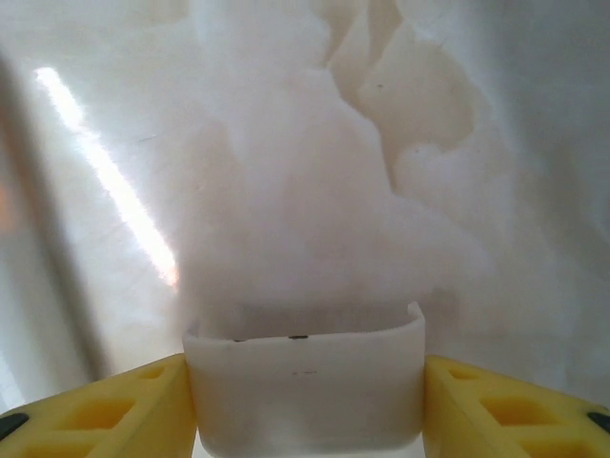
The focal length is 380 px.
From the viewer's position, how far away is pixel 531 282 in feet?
0.33

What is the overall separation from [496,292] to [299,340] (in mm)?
56

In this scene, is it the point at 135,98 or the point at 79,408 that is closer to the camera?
the point at 79,408

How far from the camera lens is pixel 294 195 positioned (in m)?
0.10

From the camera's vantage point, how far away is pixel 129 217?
0.10 metres

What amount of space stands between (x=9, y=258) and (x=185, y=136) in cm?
5.3

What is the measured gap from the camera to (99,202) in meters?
0.10

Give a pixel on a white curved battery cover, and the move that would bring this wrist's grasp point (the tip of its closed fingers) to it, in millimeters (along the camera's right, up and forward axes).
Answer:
[305, 377], offset (-1, 3, -10)

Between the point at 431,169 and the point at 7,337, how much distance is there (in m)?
0.11

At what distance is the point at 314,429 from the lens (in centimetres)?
8.5

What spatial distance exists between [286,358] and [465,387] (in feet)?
0.12

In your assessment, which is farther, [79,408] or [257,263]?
[257,263]

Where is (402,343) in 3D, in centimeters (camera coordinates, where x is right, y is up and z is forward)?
(2.2, -2.5, 8.4)

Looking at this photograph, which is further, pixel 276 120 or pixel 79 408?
pixel 276 120

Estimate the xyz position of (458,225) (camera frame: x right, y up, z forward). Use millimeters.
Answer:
(39, 2, 96)

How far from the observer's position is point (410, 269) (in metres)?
0.10

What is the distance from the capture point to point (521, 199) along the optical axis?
0.308ft

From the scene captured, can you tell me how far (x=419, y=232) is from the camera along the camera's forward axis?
0.317 ft
